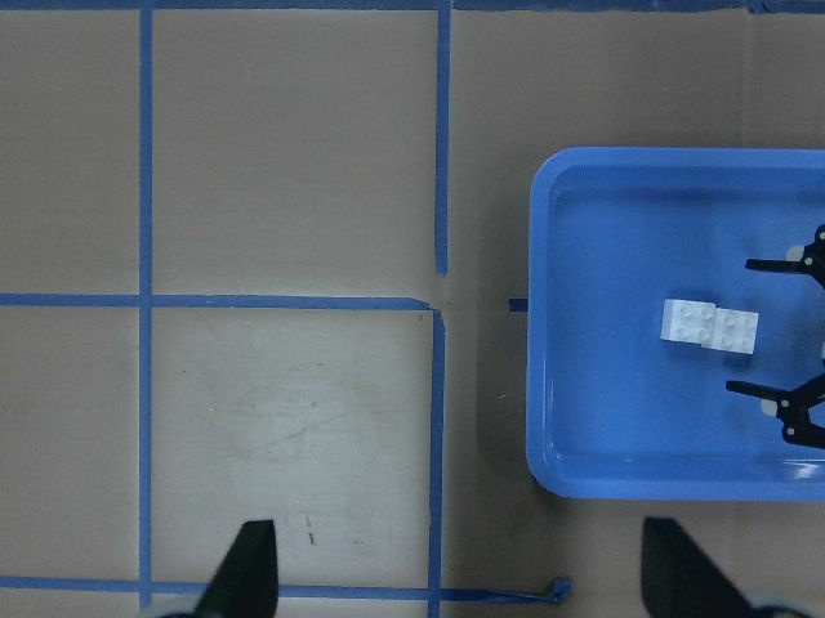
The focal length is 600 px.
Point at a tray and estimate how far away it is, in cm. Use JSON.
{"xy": [634, 417], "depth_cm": 48.3}
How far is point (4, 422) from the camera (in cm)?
49.9
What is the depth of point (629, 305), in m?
0.480
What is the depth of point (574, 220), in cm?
47.8
